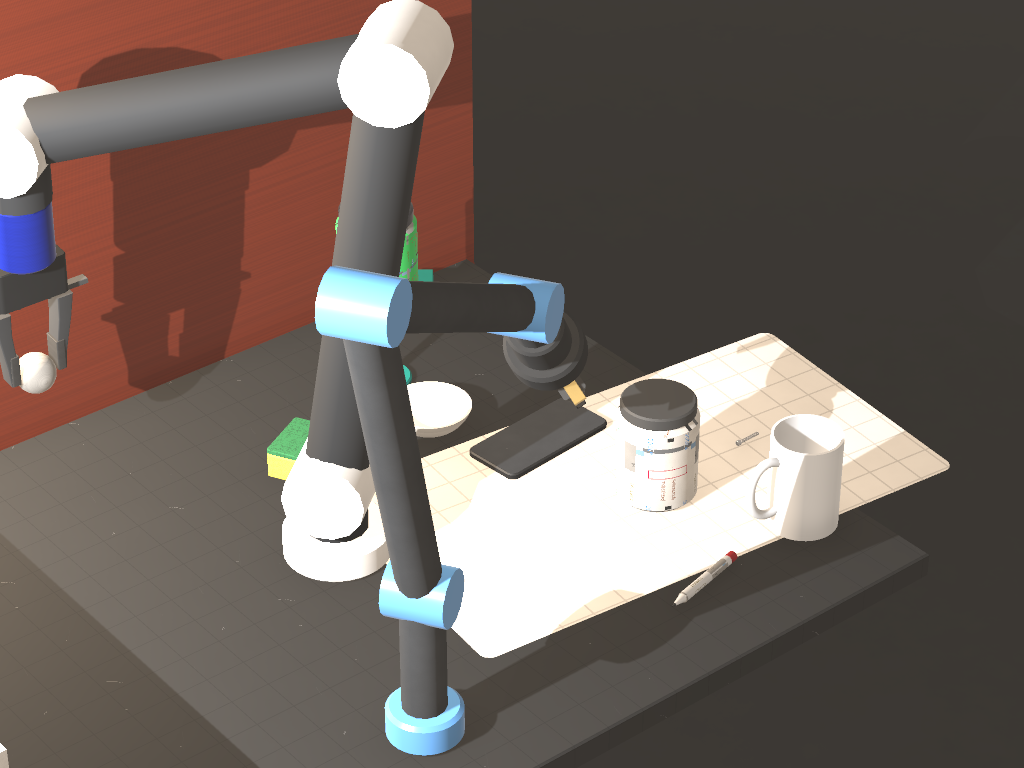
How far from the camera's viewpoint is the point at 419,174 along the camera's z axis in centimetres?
323.3

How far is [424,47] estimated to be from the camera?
8.157ft

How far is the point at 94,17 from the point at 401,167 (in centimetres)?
46.5

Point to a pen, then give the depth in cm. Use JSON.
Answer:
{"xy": [706, 578], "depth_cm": 279.5}

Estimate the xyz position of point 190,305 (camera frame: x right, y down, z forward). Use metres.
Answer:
(-0.362, -0.088, 3.091)

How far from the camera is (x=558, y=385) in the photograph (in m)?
2.717

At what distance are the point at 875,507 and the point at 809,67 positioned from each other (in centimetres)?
146.3

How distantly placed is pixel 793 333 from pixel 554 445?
5.296 feet

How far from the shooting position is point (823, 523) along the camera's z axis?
2.857m

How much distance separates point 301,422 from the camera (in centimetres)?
298.5

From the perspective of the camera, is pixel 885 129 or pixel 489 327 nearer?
pixel 489 327

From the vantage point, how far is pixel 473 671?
8.816 feet

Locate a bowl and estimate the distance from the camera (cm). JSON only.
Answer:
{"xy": [438, 407], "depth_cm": 306.3}

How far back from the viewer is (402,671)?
2.558 metres

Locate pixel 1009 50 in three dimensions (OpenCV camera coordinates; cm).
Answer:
(98.1, -65.8, 542.1)

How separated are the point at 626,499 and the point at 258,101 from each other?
642mm

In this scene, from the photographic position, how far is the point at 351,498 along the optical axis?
2.749 meters

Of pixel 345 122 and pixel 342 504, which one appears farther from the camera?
pixel 345 122

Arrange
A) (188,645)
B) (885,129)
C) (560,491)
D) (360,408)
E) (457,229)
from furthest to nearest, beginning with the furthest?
(885,129), (457,229), (560,491), (188,645), (360,408)
